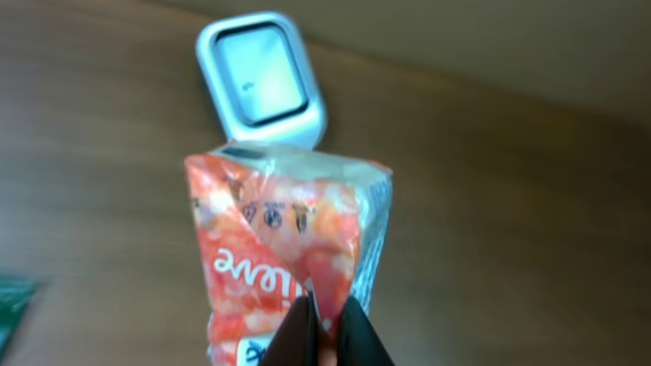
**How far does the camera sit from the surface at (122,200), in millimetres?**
320 mm

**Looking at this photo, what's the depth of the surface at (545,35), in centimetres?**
41.7 cm

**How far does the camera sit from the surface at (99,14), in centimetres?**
36.2 cm

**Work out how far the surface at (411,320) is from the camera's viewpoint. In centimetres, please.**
37.9 cm

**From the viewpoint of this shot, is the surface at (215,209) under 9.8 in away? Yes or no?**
Yes

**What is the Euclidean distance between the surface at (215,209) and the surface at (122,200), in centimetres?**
26.3 cm

